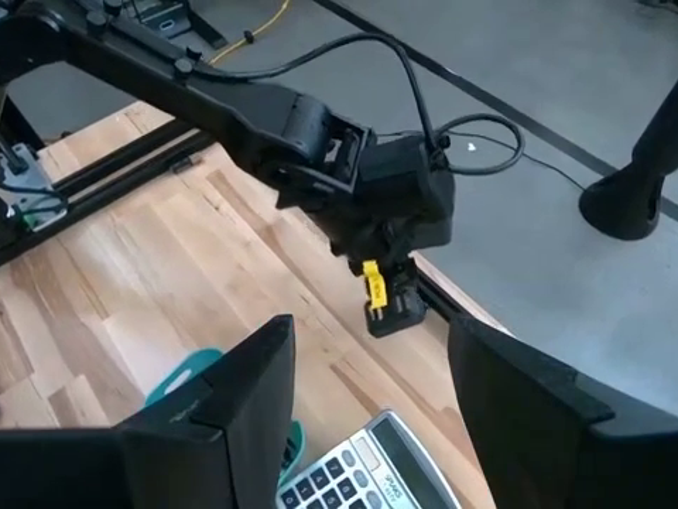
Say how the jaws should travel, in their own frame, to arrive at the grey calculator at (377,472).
Right: 1.2 inches / down: 11.1 inches / forward: 9.2 inches
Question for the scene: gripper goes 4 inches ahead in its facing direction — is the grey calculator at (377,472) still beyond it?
Yes
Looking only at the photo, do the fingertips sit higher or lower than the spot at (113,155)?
Lower
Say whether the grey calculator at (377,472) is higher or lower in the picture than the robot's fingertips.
Lower
